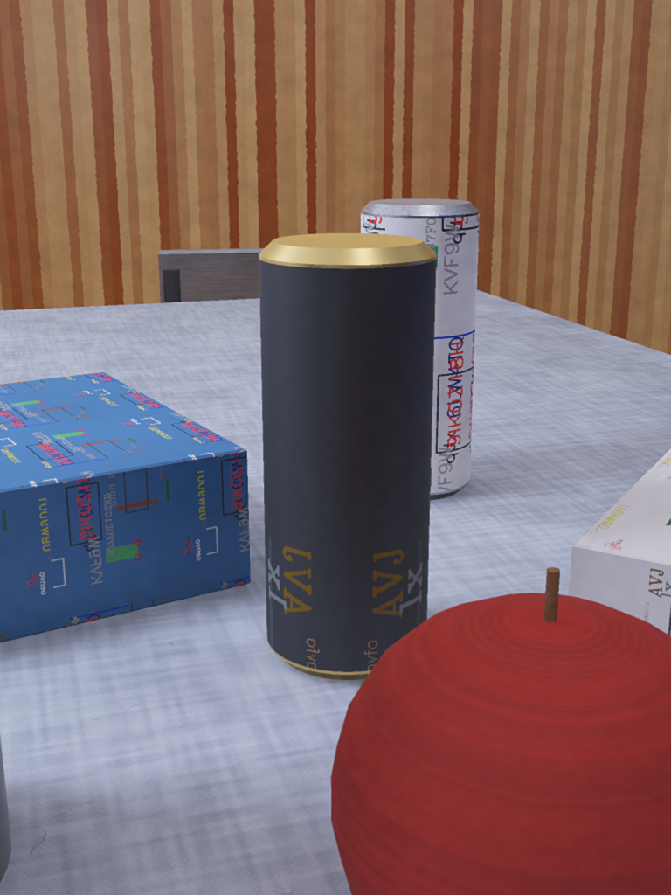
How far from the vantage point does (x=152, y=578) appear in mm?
387

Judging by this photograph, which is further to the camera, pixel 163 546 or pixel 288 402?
pixel 163 546

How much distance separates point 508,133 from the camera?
350.0 centimetres

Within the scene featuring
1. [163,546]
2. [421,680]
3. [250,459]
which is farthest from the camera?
[250,459]

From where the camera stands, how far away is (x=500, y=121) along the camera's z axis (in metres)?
3.48

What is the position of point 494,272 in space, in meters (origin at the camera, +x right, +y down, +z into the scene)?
(0.536, -0.589, 3.624)

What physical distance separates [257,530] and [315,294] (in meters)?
0.18

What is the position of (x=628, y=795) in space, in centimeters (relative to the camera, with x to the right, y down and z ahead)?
(4.8, 5.7, 17.7)

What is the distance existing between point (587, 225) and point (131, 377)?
312.9cm

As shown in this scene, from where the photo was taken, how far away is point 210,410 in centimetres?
66.0

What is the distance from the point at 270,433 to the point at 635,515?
0.12 metres

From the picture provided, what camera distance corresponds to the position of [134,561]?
15.00 inches

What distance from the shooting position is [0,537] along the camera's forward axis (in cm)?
35.3

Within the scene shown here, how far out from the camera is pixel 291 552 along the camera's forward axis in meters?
0.33

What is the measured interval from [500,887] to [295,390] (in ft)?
0.55

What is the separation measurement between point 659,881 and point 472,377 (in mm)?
338

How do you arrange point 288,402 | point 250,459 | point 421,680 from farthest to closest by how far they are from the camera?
point 250,459 → point 288,402 → point 421,680

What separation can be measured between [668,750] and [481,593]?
219mm

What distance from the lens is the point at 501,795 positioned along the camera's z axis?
0.585ft

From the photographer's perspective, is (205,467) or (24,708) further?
(205,467)

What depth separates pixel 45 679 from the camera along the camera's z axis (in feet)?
1.11

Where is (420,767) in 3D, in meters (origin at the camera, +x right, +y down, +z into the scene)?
(0.015, 0.055, 0.187)

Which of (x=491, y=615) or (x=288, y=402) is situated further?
(x=288, y=402)
